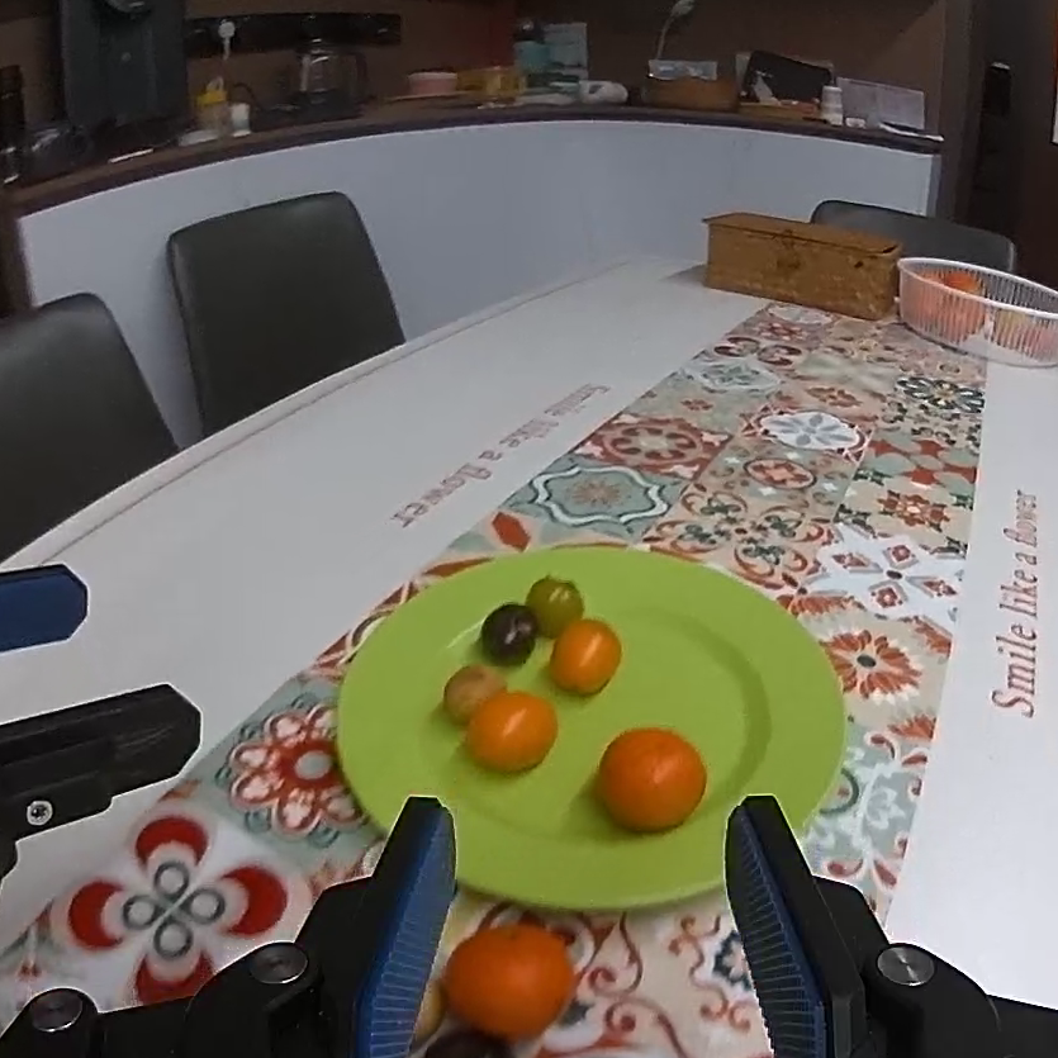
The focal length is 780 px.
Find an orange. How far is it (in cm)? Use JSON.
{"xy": [653, 772], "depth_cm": 28.0}
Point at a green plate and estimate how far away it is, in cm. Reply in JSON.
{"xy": [716, 663], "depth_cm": 37.4}
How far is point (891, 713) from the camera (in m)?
0.354
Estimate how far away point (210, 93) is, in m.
1.201
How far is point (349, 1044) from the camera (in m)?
0.068
